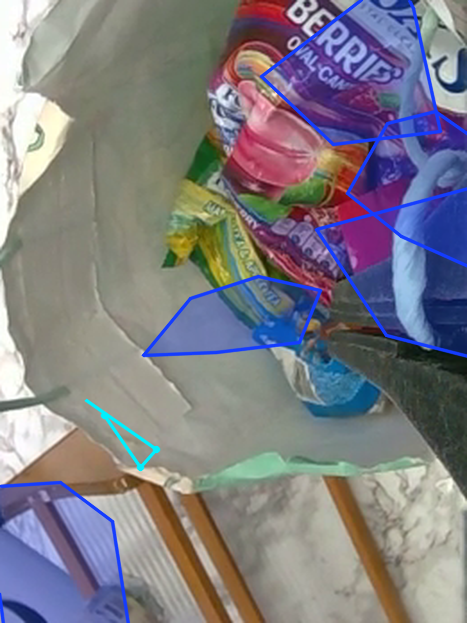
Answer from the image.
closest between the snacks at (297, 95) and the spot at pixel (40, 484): the snacks at (297, 95)
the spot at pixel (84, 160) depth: 0.286 m
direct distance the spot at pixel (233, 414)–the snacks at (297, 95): 0.156 m
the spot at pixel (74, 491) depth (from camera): 0.483 m
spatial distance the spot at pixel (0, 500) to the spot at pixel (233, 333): 0.264 m
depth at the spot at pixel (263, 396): 0.350 m
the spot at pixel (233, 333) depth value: 0.356 m
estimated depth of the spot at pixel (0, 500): 0.517 m
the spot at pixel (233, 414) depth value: 0.341 m
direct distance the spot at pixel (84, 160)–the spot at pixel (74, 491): 0.272 m
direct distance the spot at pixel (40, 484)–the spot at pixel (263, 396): 0.233 m
